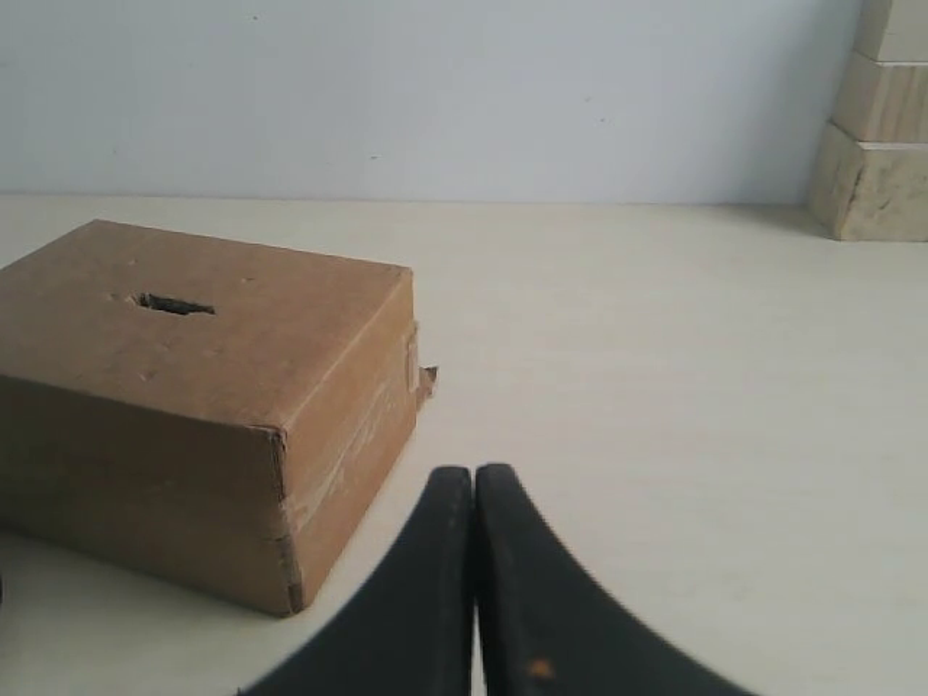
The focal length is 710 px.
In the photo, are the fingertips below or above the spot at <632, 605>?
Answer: In the photo, the fingertips are above the spot at <632, 605>.
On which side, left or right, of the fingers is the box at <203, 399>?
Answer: Left, judging by the image.
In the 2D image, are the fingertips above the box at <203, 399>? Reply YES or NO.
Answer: NO.
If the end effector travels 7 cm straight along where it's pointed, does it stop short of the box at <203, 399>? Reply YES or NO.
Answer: YES
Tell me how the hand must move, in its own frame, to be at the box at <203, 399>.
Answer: Go 9.5 cm left, 4.6 cm down and 13.8 cm forward.
